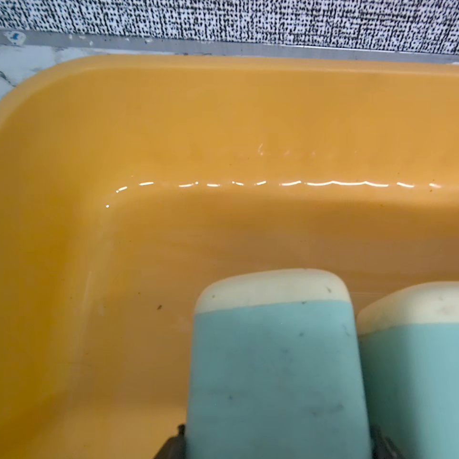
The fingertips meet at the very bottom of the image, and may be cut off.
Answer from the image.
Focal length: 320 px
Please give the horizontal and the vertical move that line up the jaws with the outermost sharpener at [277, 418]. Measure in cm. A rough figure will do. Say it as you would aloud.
zero centimetres to the right, two centimetres up
